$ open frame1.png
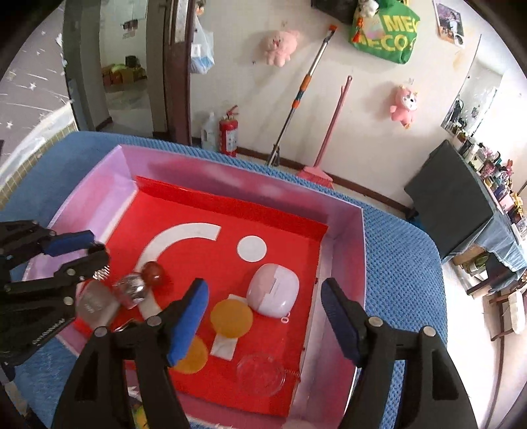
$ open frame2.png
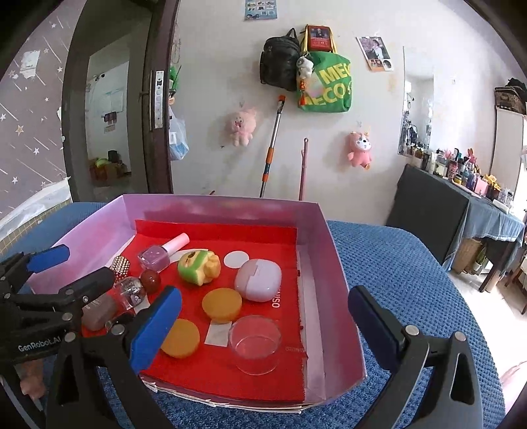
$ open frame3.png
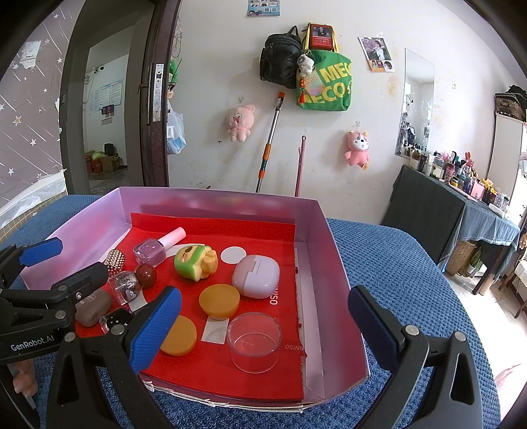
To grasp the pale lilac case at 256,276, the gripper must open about 4.5 centimetres.
